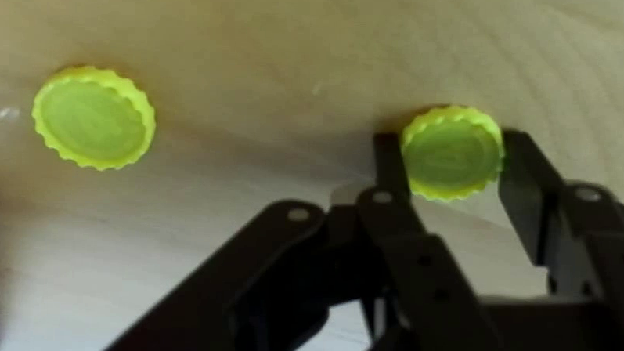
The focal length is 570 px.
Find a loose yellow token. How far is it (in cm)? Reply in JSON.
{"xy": [93, 119], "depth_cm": 15.9}
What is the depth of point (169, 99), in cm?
16.2
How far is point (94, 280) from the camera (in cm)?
20.4
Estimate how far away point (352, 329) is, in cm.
22.1
